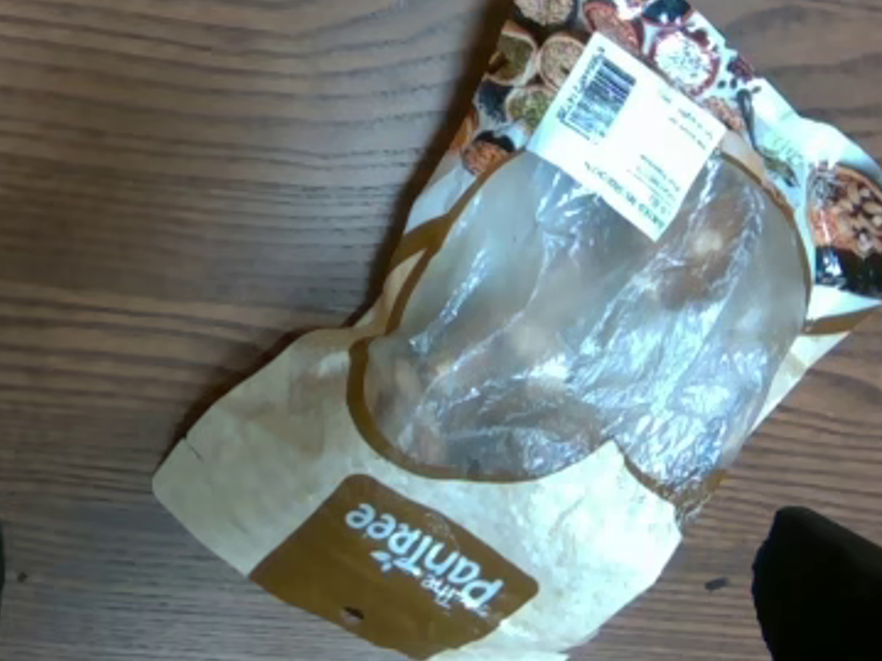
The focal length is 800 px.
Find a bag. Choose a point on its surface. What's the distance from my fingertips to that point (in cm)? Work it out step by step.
Where the fingertips would meet: at (364, 543), depth ≈ 9.5 cm
Bag: at (448, 477), depth ≈ 22.2 cm
Forward = object depth − fingertip depth = 22.2 − 9.5 = 12.7 cm
Right of the fingertips ≈ 2.2 cm
Down from the fingertips ≈ 2.7 cm
Total distance = √(forward² + right² + down²) = √(12.7² + 2.2² + 2.7²) = 13.2 cm
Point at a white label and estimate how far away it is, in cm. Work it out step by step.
Position in the image: (627, 136)
Opposite edges: (561, 89), (691, 182)
Apparent size = √((691 − 561)² + (182 − 89)²) = 160 px
Physical size ≈ 4.4 cm
Depth = focal length × physical size ÷ apparent size = 800 × 4.4 ÷ 160 = 22.0 cm
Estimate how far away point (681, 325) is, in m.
0.222
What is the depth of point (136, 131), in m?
0.254
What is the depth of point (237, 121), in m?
0.256
